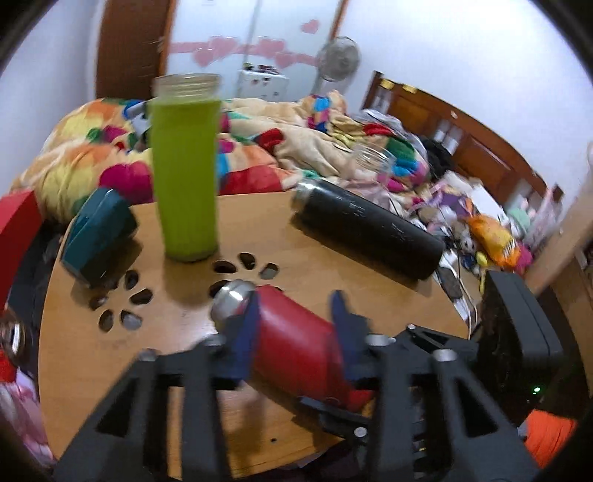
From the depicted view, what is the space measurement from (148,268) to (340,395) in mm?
215

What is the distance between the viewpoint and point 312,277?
0.823 feet

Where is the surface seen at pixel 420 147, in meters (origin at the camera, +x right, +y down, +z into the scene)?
(0.495, -0.373, 0.769)

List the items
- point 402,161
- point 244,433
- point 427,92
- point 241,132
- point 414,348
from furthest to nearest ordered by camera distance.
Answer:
point 427,92
point 402,161
point 241,132
point 414,348
point 244,433

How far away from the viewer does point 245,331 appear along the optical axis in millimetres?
90

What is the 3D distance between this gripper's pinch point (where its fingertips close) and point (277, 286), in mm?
103

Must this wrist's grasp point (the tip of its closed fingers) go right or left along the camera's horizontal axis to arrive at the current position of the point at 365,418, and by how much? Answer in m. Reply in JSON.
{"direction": "right", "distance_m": 0.041}

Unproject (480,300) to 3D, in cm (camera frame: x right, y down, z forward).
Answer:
(61.7, 20.5, 56.4)

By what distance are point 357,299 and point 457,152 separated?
1.237 meters

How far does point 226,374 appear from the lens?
2.58 inches

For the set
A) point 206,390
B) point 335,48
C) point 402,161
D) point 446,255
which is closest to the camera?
point 206,390

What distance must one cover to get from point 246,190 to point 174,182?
1.144 ft

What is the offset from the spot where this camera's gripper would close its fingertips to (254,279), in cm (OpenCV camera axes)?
(-4.4, 0.6, 10.0)

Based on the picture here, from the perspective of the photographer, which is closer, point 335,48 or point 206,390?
point 206,390

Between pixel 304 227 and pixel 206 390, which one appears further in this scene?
pixel 304 227

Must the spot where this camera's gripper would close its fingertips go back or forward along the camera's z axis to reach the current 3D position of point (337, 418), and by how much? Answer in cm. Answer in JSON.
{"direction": "back", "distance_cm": 2.5}

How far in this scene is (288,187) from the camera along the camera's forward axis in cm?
56.6

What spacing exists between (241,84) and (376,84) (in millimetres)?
1002

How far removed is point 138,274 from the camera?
0.642ft

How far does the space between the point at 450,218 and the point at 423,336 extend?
2.183 feet

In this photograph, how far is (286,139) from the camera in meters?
0.608

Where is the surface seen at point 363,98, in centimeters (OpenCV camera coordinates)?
(53.5, -113.7, 152.4)

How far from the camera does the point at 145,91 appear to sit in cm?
166.8

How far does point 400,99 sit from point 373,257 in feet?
4.769

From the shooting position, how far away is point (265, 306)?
0.476 feet

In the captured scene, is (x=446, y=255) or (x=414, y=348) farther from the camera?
(x=446, y=255)

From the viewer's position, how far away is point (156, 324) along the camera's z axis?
0.545 feet
